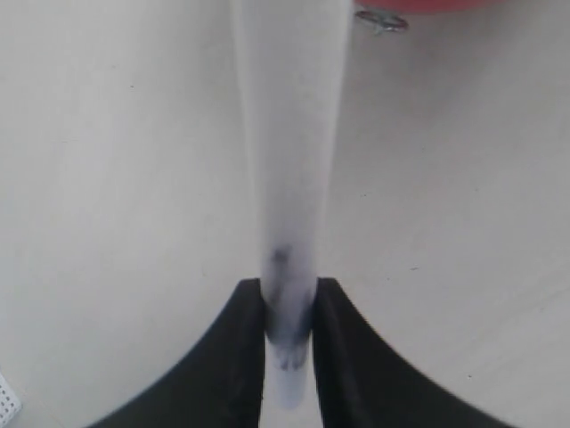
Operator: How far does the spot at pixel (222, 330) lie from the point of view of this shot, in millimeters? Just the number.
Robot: 88
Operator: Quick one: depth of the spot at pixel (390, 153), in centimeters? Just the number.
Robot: 23.3
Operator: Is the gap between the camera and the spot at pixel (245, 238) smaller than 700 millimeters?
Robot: Yep.
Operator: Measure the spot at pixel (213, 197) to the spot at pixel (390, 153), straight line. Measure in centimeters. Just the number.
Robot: 12.2
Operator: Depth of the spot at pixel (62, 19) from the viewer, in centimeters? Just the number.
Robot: 27.9
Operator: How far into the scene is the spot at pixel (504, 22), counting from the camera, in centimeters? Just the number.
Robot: 18.9
